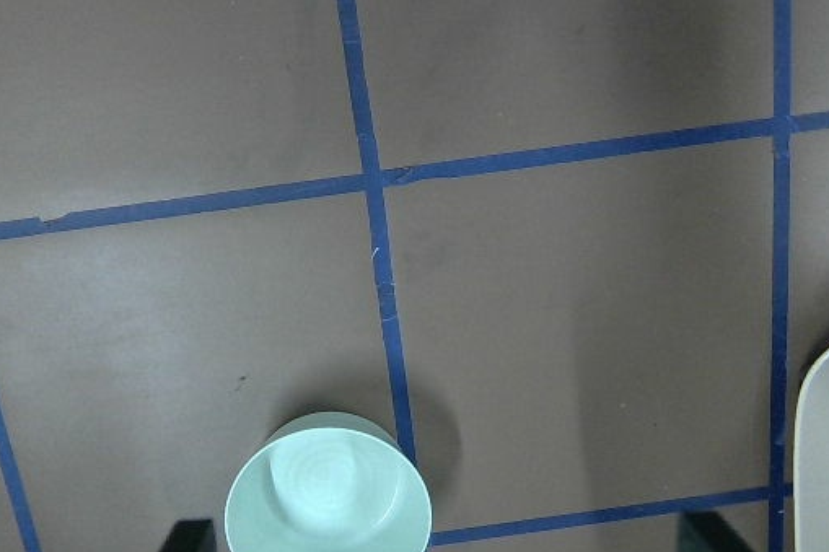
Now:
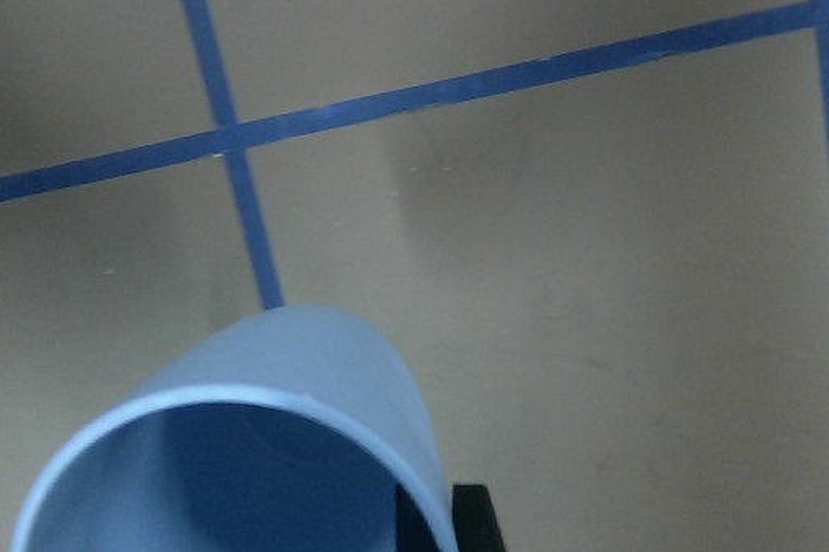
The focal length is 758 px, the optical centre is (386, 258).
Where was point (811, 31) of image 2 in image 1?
out of view
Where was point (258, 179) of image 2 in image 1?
out of view
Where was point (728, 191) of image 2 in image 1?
out of view
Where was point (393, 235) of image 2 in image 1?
out of view
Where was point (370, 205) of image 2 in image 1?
out of view
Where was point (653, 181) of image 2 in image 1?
out of view
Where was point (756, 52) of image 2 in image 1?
out of view
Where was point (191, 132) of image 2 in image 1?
out of view
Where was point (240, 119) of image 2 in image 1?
out of view
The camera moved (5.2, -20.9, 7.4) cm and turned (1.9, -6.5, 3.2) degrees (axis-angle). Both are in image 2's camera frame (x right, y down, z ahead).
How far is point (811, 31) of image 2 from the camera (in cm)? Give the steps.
In image 1: out of view, so can't triangulate
Depth by eye ≈ 28.5 cm
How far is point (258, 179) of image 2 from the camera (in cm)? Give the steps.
In image 1: out of view, so can't triangulate
Depth by eye ≈ 31.1 cm
